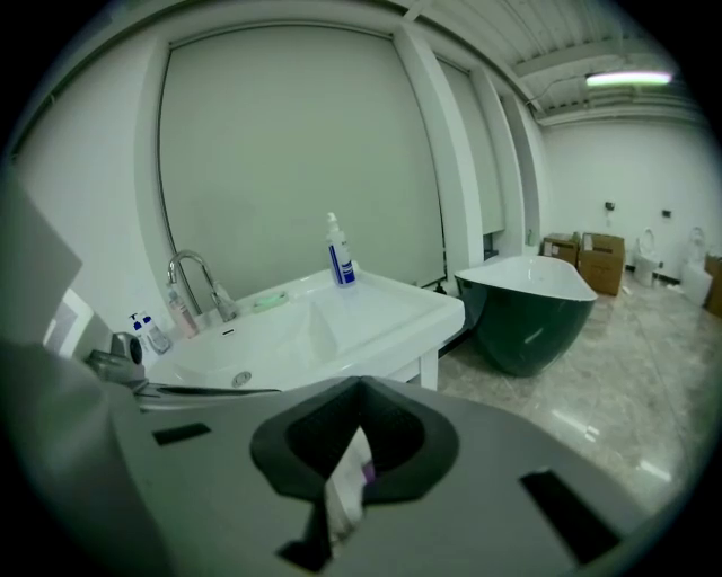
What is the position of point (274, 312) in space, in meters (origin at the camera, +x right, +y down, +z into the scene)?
(-0.274, 0.069, 0.484)

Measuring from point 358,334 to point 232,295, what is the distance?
2.314 ft

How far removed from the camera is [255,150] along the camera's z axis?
21.72 inches

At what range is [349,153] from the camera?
28.74 inches

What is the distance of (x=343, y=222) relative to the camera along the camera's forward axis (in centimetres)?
81.8

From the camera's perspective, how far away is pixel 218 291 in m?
0.429

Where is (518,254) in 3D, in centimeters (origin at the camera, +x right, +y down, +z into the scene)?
(162.5, -38.3, 141.8)

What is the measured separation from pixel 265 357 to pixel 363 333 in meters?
0.366

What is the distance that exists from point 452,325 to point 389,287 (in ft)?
0.664

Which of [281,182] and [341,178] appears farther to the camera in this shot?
[341,178]

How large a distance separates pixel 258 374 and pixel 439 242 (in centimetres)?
124.2

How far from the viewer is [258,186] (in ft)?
1.998

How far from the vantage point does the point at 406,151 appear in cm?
85.2

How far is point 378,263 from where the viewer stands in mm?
961

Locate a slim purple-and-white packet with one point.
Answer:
[348, 487]

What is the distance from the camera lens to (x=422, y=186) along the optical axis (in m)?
0.958

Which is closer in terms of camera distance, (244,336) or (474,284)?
(244,336)
